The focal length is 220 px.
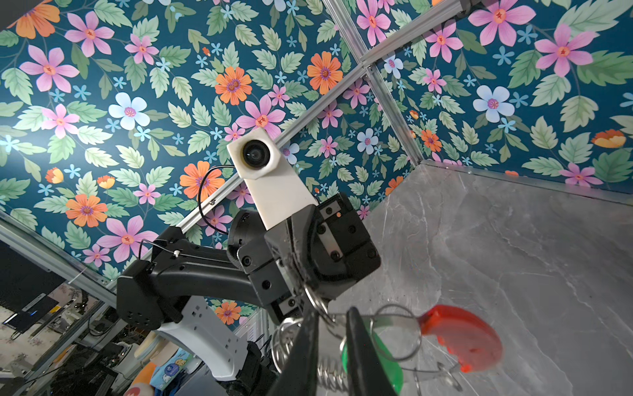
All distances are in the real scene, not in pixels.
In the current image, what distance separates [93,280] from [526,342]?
1.059 m

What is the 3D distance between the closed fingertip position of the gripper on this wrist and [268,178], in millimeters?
116

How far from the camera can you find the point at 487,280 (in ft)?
1.379

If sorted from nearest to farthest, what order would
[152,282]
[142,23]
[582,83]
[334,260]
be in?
1. [334,260]
2. [152,282]
3. [582,83]
4. [142,23]

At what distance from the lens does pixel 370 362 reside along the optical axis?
66mm

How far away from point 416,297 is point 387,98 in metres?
0.598

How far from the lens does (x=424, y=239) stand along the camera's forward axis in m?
0.580

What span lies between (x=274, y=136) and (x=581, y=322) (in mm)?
756

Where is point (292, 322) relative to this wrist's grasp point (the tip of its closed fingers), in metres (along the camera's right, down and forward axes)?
(-0.024, 0.030, 0.053)

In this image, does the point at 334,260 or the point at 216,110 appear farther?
the point at 216,110

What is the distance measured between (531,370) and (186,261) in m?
0.493

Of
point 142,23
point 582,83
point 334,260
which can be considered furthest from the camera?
point 142,23

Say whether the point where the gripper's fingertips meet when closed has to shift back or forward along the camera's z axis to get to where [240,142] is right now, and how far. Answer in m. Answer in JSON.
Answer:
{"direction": "forward", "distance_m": 0.073}

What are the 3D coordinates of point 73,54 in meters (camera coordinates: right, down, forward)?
(-0.630, -0.319, 0.549)

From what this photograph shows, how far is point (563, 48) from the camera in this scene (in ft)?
1.111

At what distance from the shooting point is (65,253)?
25.36 inches

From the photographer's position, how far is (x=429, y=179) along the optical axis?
733 mm

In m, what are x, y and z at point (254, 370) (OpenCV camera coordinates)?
(-0.157, 0.358, 0.480)

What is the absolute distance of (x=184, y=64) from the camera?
617 millimetres

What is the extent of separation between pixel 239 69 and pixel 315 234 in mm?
661

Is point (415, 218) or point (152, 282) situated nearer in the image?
point (152, 282)

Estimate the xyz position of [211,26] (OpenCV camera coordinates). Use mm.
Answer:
(-322, -428, 613)

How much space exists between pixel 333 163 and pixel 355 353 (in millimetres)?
755

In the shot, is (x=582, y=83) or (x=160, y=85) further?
(x=160, y=85)

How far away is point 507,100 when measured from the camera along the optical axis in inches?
18.06

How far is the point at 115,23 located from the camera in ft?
1.830

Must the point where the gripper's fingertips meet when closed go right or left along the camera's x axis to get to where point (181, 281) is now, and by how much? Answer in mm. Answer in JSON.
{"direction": "left", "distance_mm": 192}
